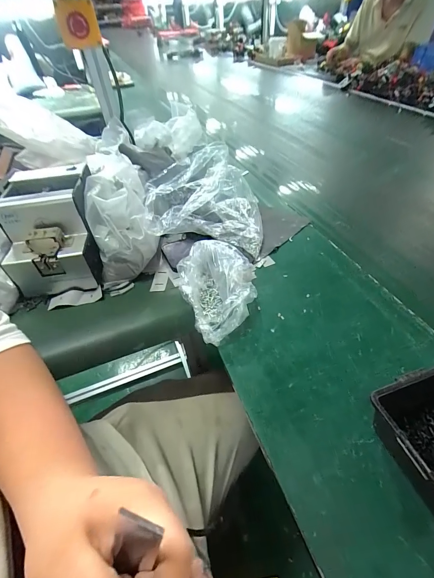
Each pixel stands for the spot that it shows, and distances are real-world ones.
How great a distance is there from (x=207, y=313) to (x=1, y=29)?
7.482 ft

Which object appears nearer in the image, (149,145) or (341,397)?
(341,397)

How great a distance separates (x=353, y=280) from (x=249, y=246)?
0.619 feet

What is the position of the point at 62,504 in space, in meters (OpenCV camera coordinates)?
(-0.096, 0.135, 0.183)

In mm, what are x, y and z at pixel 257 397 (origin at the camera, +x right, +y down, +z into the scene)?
(50, 134, 359)

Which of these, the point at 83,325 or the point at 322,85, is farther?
the point at 322,85

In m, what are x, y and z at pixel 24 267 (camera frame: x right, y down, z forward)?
(-0.298, -0.033, 0.454)

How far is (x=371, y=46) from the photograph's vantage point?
1.62m

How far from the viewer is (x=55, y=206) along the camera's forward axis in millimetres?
439

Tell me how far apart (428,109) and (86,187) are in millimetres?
1289

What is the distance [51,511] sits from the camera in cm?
18.3

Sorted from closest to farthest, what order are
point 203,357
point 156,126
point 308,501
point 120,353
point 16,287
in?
point 308,501 < point 120,353 < point 16,287 < point 203,357 < point 156,126

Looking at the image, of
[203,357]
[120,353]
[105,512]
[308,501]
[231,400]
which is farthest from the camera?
[203,357]

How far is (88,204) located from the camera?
0.46 meters

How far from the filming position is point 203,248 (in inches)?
18.75

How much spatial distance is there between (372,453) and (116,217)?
1.543 feet

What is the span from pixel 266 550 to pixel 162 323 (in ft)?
2.11

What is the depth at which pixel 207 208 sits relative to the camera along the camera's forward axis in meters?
0.55

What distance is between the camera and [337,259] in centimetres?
52.9

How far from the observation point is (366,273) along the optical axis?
1.641ft

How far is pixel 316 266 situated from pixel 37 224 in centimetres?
46.6

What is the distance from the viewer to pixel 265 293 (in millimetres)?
481

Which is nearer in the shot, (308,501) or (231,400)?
(308,501)
